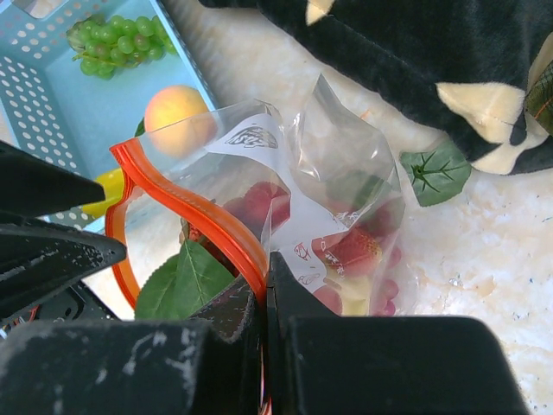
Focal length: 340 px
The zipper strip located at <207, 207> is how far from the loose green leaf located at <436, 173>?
Roughly 27.5 cm
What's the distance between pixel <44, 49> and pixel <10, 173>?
Roughly 34.5 cm
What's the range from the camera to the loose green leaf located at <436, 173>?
Roughly 32.2 cm
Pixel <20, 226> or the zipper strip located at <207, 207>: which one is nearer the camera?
The zipper strip located at <207, 207>
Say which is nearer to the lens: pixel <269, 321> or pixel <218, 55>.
Pixel <269, 321>
